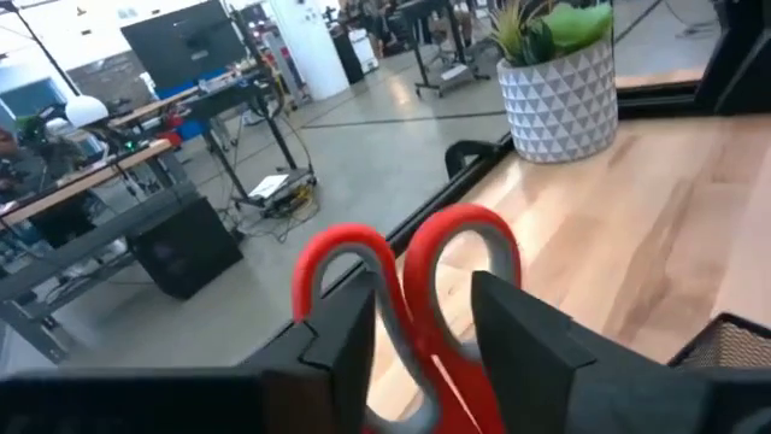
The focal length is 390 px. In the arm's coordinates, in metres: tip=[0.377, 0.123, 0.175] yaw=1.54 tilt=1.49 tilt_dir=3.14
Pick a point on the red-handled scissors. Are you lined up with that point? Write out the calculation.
Red-handled scissors: pixel (417, 291)
Spot straight below the gripper: (425, 288)
Offset right in the image ≈ -0.002 m
Offset up in the image ≈ -0.005 m
Image right, in the arm's axes = (cos(yaw), sin(yaw)) = (cos(1.54), sin(1.54)) = (0.031, 1.000)
Image up, in the arm's axes = (-sin(yaw), cos(yaw)) = (-1.000, 0.031)
Move = offset right × image right + offset up × image up = -0.002 × (0.031, 1.000) + (-0.005) × (-1.000, 0.031) = (0.005, -0.002) m
Target = tip + move = (0.377, 0.123) + (0.005, -0.002) = (0.382, 0.121) m
Distance to move = √(0.005² + (-0.002)²) = 0.005 m
Lined up (within 0.02 m)? 0.005 < 0.02, so yes
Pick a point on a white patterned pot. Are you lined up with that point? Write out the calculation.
White patterned pot: pixel (557, 89)
Spot straight below the gripper: (425, 288)
Offset right in the image ≈ 0.177 m
Offset up in the image ≈ 0.375 m
Image right, in the arm's axes = (cos(yaw), sin(yaw)) = (cos(1.54), sin(1.54)) = (0.031, 1.000)
Image up, in the arm's axes = (-sin(yaw), cos(yaw)) = (-1.000, 0.031)
Move = offset right × image right + offset up × image up = 0.177 × (0.031, 1.000) + 0.375 × (-1.000, 0.031) = (-0.370, 0.189) m
Target = tip + move = (0.377, 0.123) + (-0.370, 0.189) = (0.007, 0.312) m
Distance to move = √((-0.370)² + 0.189²) = 0.415 m
Lined up (within 0.02 m)? 0.415 ≥ 0.02, so no
